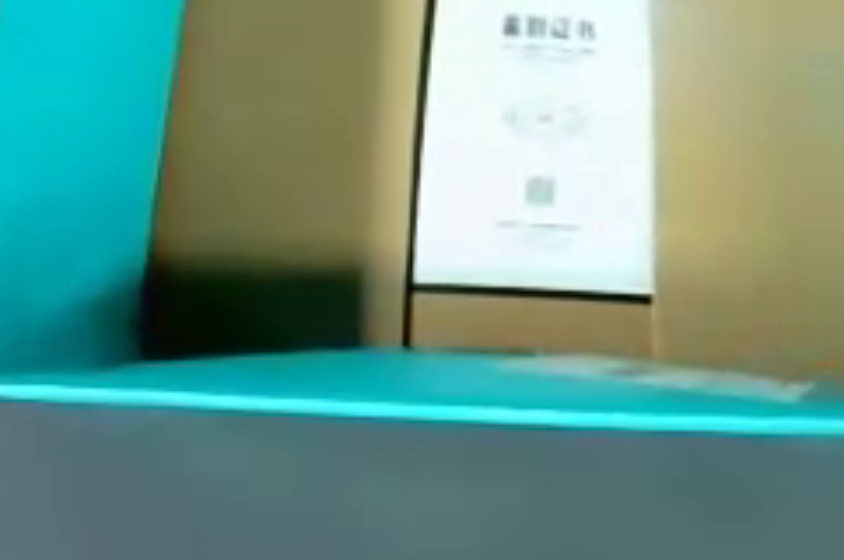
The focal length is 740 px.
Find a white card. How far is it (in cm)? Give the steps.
Pixel: (541, 64)
Edges: (423, 131), (653, 142)
Apparent size = sqrt((653 - 423)**2 + (142 - 131)**2) = 230 px
Actual size ~ 11.4 cm
Depth = focal length * actual size / apparent size = 740 * 11.4 / 230 = 36.7 cm
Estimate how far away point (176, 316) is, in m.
0.34
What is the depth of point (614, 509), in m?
0.35
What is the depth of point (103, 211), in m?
0.29
